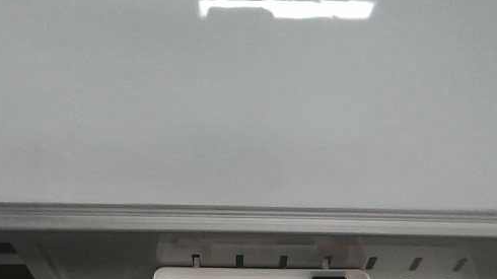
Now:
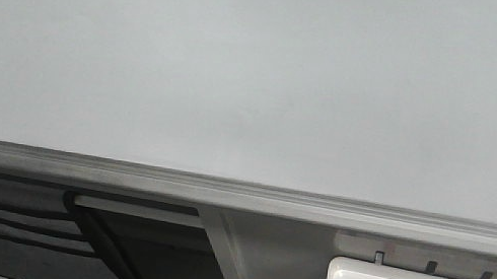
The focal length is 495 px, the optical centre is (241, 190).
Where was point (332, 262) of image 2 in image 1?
[156, 273]
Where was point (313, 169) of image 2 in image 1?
[109, 183]
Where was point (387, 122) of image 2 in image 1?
[163, 134]
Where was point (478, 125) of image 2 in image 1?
[231, 129]
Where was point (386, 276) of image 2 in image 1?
[205, 277]
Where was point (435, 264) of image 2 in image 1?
[242, 257]
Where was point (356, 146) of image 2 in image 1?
[141, 157]
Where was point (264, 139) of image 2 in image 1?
[58, 161]
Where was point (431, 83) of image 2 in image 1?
[190, 98]
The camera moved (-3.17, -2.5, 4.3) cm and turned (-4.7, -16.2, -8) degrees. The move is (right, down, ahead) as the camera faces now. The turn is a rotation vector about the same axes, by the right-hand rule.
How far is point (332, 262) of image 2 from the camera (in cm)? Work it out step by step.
In image 1: (156, 273)
Lens distortion: small
Corrected for the turn = (156, 273) rotated by (4.7, 16.2, 8) degrees = (289, 228)
Disparity in x = 289 - 332 = -43 px
Pixels from centre = 289 - 241 = 48 px
Depth = (focal length · move right - pixels from centre · move ahead) / disparity = (495 · (-3.17) - 48 · 4.3) / (-43) = (-1569.15 - 206.4) / (-43) = -1775.55 / (-43) = 41.3 cm
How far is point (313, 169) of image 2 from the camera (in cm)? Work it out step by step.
In image 1: (109, 183)
Lens distortion: small
Corrected for the turn = (109, 183) rotated by (4.7, 16.2, 8) degrees = (256, 135)
Disparity in x = 256 - 313 = -57 px
Pixels from centre = 256 - 241 = 15 px
Depth = (focal length · move right - pixels from centre · move ahead) / disparity = (495 · (-3.17) - 15 · 4.3) / (-57) = (-1569.15 - 64.5) / (-57) = -1633.65 / (-57) = 28.7 cm
